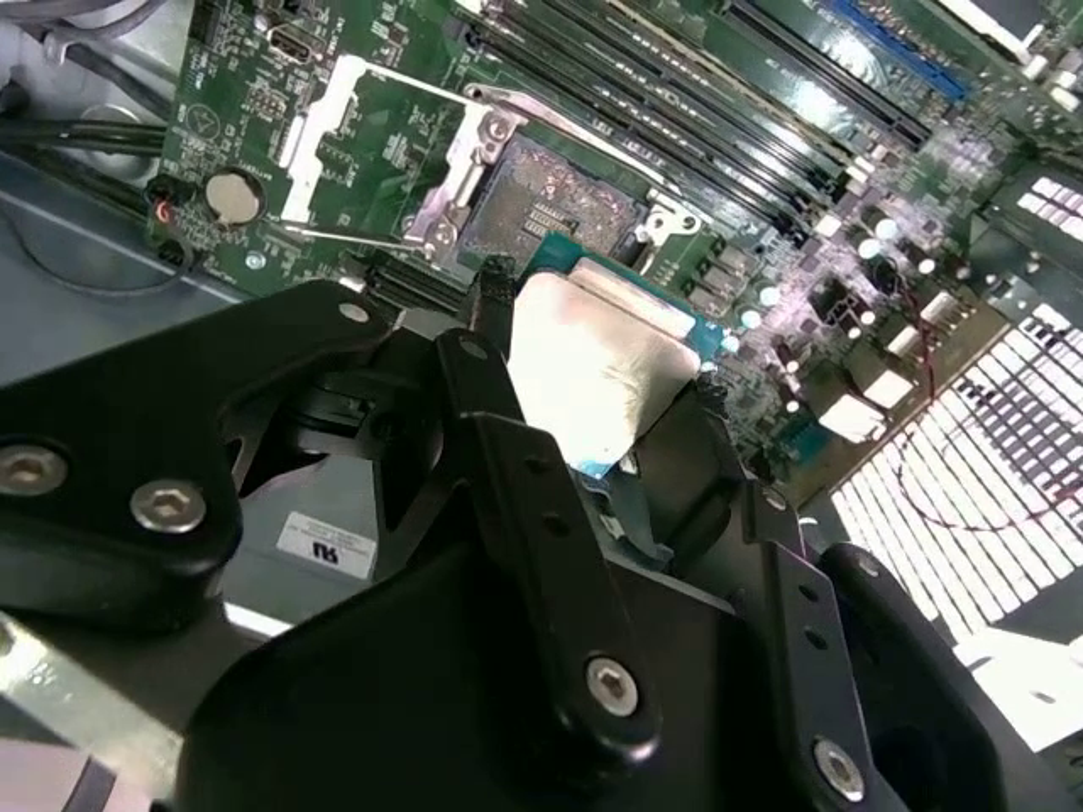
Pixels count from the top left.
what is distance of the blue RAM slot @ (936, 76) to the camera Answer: About 227 millimetres from the camera.
